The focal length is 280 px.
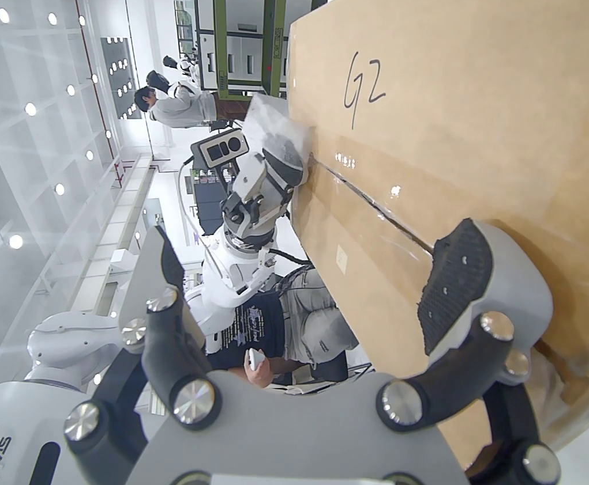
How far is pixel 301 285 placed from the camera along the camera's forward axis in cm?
117.4

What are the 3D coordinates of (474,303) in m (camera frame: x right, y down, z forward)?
(0.048, 0.017, 0.070)

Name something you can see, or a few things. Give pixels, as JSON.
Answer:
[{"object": "tape", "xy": [267, 117]}]

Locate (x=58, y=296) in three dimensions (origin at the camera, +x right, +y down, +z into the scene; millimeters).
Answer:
(-3766, 873, 4528)

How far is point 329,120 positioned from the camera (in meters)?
0.198

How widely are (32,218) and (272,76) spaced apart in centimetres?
475.2

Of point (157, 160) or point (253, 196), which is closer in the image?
point (253, 196)

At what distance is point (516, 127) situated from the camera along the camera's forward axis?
0.232 ft

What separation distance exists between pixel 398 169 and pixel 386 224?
0.035 metres

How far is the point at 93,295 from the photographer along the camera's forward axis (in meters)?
4.900

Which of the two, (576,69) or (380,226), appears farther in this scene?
(380,226)

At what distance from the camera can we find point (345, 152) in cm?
18.5

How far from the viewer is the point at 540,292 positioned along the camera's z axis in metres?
0.068

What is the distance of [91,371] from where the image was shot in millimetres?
500

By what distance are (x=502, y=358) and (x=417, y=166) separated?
0.084m

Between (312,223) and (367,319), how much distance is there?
4.78 inches

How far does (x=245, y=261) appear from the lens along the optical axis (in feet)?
1.283

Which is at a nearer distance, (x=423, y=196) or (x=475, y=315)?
(x=475, y=315)
